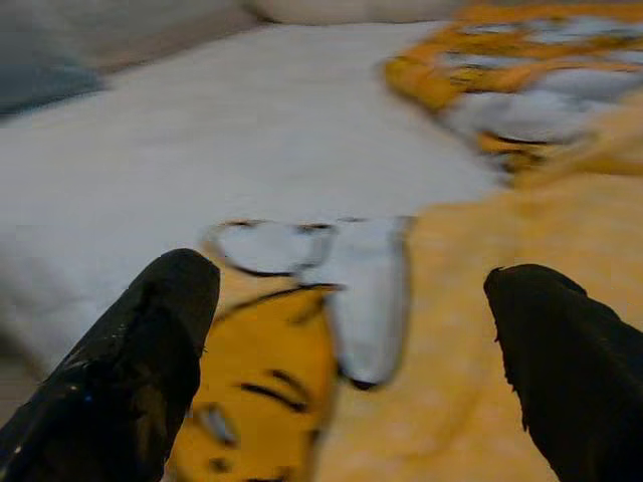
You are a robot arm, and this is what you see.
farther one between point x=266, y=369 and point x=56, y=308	point x=56, y=308
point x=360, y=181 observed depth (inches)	18.9
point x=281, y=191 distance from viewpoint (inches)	19.1
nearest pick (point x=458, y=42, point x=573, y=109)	point x=573, y=109
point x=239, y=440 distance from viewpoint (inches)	9.9
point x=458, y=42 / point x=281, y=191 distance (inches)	25.8
